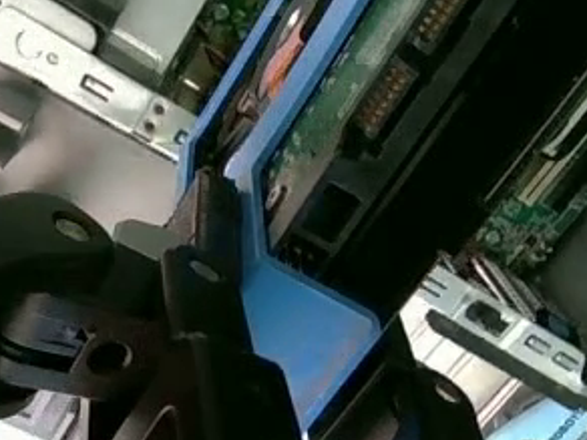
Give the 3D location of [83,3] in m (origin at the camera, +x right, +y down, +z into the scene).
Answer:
(-0.074, -0.075, 0.282)

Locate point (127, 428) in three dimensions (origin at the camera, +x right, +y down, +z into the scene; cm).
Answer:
(-2.2, 2.8, 10.4)

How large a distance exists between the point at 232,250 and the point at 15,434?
45.2 cm

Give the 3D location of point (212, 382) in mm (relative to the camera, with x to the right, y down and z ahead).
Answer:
(-9, 19, 89)

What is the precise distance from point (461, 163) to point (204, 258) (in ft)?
0.151

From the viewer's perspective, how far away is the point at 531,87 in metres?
0.134

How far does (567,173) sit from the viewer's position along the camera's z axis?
0.471 m

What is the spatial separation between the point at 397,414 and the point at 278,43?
0.125 meters

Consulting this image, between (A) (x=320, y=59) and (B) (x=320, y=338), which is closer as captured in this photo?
(B) (x=320, y=338)

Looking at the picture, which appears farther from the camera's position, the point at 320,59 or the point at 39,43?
the point at 39,43

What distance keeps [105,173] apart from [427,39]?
35.2cm

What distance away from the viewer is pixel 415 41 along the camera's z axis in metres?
0.134

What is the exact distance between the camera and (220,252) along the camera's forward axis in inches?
5.24

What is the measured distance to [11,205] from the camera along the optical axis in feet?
0.352

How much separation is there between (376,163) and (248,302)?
0.105ft

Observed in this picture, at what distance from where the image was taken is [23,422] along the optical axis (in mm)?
509

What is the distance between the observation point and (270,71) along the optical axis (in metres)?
0.213

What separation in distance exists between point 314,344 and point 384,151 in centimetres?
3.5

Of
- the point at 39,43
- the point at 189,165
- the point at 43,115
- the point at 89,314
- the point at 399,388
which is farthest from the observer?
the point at 43,115

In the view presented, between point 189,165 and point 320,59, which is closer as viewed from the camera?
point 320,59

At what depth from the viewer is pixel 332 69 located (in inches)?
6.26

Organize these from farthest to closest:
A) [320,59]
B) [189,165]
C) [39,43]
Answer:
1. [39,43]
2. [189,165]
3. [320,59]

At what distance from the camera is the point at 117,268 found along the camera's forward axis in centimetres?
11.6
